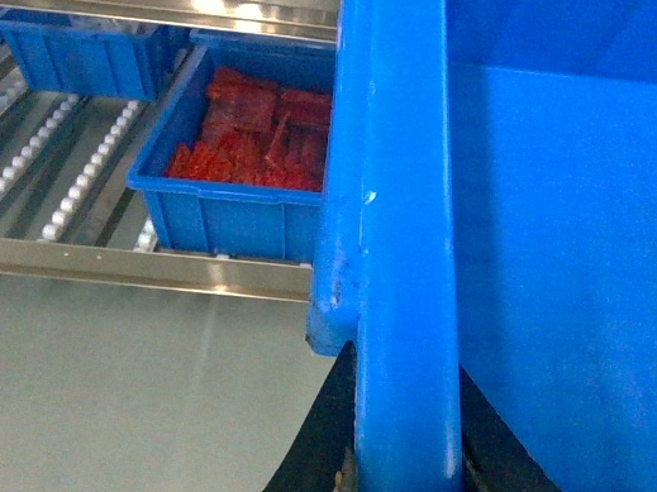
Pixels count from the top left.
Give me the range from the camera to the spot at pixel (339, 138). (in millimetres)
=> Depth: 94 mm.
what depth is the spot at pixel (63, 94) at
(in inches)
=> I'd say 44.4 in.
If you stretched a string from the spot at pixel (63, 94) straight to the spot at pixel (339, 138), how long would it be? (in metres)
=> Somewhere around 1.223 m.
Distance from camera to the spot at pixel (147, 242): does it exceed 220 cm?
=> Nope
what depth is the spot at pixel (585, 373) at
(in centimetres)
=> 23.6 cm.
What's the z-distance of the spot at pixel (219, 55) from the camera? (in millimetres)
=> 1008 mm.
